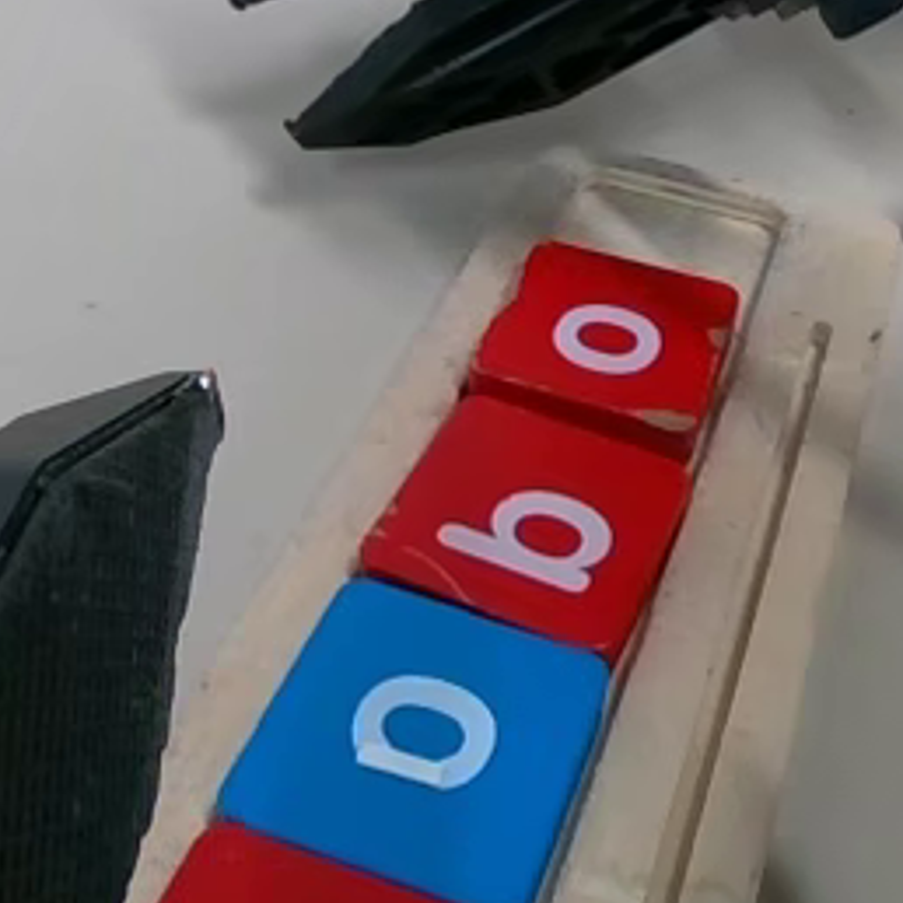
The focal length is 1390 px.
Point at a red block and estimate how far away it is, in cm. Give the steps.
Position in the image: (537, 523)
Edge pixels: (411, 476), (661, 567)
Span in pixels = sqrt((661 - 411)^2 + (567 - 476)^2) = 266 px
True span: about 3.2 cm
Distance = focal length * true span / span in pixels = 1390 * 3.2 / 266 = 16.7 cm
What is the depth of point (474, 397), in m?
0.18
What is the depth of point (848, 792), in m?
0.15
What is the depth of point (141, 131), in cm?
23.3
